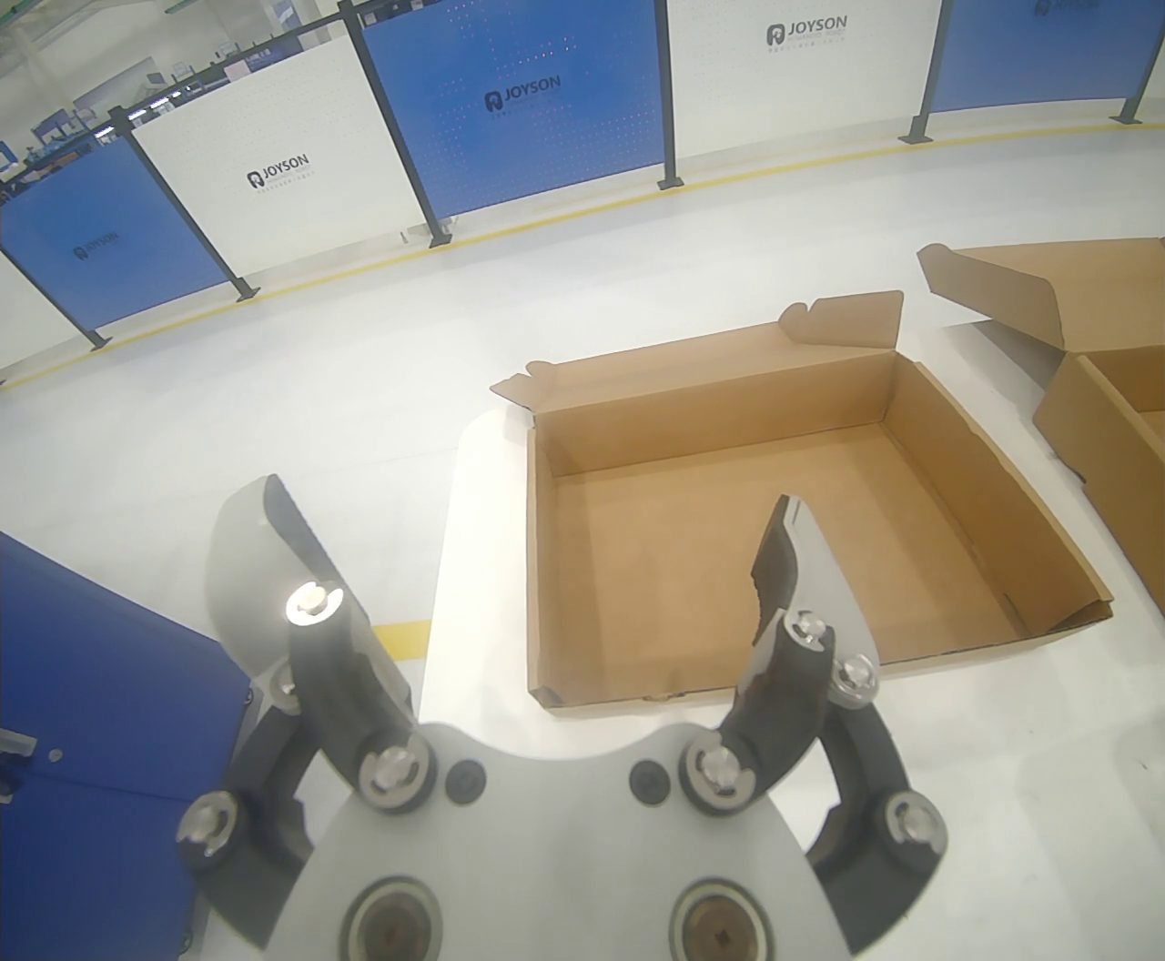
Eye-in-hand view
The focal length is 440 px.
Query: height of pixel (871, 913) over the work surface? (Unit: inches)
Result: Its height is 9.0 in.
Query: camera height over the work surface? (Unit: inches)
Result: The camera is at 12.4 in.
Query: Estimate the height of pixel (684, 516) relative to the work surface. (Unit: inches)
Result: It's 0.0 in up.
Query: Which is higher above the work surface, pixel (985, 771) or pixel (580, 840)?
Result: It's pixel (580, 840).
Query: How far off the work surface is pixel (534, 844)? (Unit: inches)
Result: It's 9.8 in up.
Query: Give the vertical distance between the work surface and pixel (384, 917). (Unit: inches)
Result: It's 9.9 in up.
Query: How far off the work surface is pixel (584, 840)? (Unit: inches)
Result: Its height is 9.7 in.
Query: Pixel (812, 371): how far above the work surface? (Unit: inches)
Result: Its height is 2.4 in.
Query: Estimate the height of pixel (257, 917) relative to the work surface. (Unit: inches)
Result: It's 9.6 in up.
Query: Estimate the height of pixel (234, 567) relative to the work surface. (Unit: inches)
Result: Its height is 10.1 in.
